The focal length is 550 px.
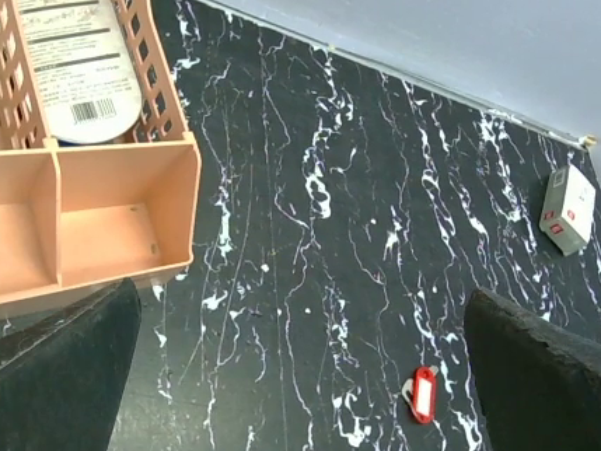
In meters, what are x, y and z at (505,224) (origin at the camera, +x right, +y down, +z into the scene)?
(0.240, -0.001, 0.643)

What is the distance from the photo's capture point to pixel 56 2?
374 mm

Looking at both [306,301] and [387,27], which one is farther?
[387,27]

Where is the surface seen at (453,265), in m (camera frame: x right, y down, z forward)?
(0.156, 0.041, 0.562)

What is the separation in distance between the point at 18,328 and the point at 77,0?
22.4cm

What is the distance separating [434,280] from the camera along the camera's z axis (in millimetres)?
537

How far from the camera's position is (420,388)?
46.8 cm

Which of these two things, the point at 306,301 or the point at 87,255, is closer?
the point at 87,255

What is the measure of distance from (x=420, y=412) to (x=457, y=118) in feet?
1.222

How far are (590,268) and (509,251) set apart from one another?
16.9 centimetres

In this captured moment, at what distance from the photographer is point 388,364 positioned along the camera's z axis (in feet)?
1.522

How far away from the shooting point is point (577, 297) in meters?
0.671

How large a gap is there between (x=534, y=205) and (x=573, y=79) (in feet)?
0.608

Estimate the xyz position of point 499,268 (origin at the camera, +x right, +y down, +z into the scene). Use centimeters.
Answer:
(22.0, 4.7, 60.3)

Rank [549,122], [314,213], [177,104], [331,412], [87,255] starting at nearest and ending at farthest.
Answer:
[177,104], [87,255], [331,412], [314,213], [549,122]

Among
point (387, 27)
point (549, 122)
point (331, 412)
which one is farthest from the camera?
point (549, 122)

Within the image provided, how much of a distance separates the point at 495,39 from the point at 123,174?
0.492 m

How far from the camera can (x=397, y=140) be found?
590mm

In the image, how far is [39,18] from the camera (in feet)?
1.197

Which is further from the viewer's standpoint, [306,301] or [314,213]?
[314,213]

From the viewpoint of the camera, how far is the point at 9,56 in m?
0.323

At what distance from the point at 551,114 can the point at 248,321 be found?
60.6cm

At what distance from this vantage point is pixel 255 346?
0.402 meters
